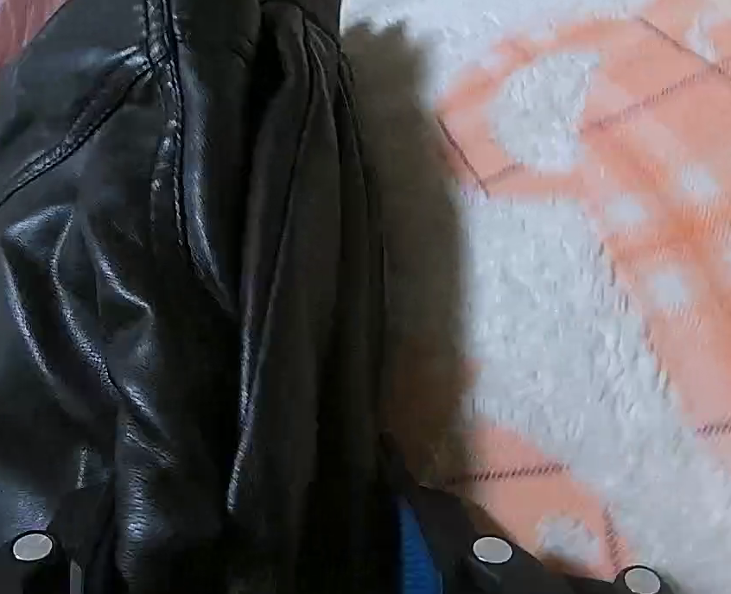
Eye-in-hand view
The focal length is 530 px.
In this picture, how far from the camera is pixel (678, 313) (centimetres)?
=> 9.3
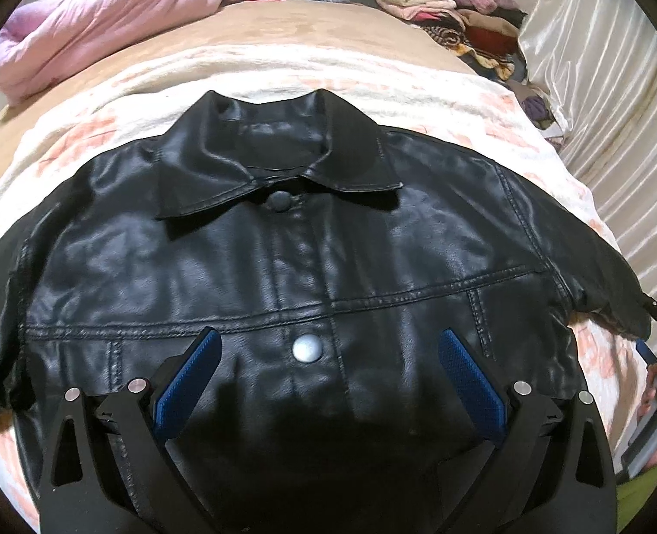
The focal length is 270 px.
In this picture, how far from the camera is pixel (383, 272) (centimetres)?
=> 15.9
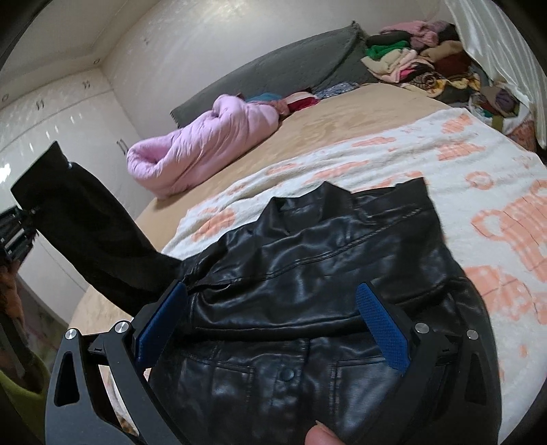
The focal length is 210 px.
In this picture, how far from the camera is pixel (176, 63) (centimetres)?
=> 168.5
